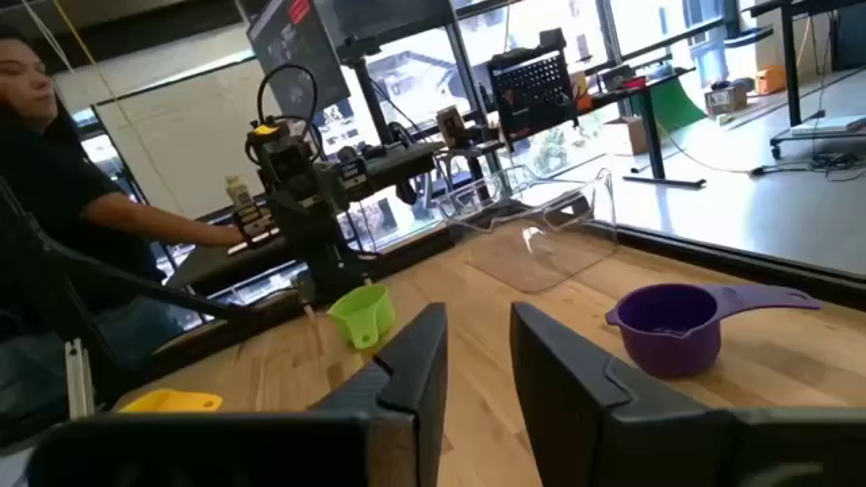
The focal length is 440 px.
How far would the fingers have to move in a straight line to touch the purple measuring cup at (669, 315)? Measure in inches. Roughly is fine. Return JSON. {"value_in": 12}
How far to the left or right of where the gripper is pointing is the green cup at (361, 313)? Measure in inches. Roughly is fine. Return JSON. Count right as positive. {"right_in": -4}
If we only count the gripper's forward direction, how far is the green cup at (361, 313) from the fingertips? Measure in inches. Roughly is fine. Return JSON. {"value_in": 15}
